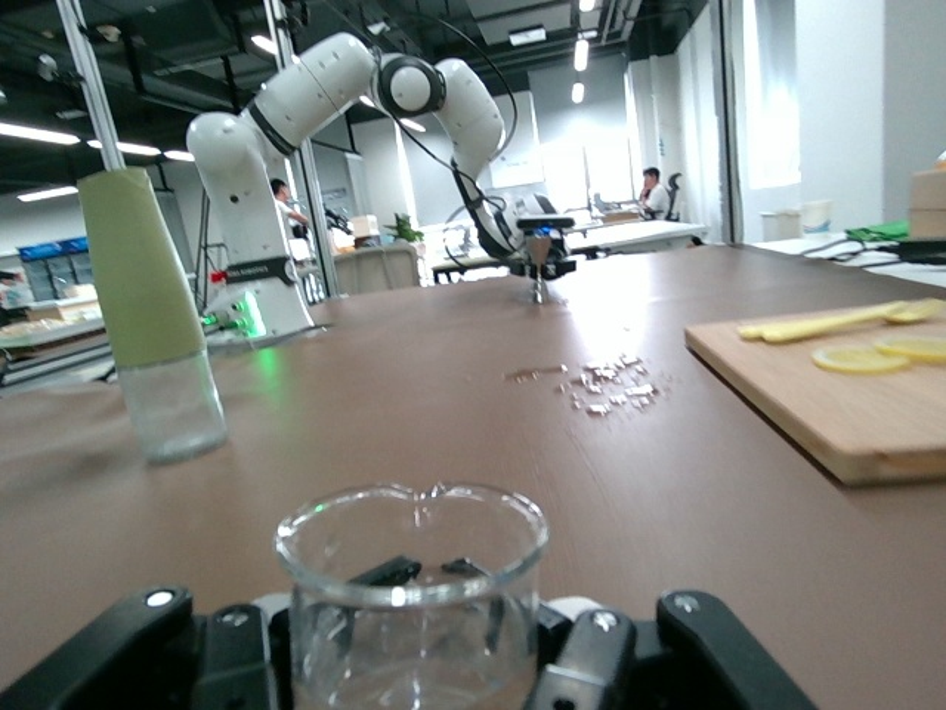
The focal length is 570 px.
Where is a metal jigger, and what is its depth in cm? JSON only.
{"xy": [537, 244], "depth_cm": 93.6}
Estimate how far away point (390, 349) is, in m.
0.815
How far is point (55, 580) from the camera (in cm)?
31.1
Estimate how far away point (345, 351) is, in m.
0.855
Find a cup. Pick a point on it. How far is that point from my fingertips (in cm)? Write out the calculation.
Where the fingertips would meet: pixel (438, 565), depth ~ 16.4 cm
Cup: pixel (416, 598), depth ~ 10.4 cm
Forward = object depth - fingertip depth = 10.4 - 16.4 = -6.0 cm
Right of the fingertips ~ 0.0 cm
Down from the fingertips ~ -1.6 cm
Straight-line distance = sqrt(forward**2 + right**2 + down**2) = sqrt((-6.0)**2 + 0.0**2 + (-1.6)**2) = 6.2 cm
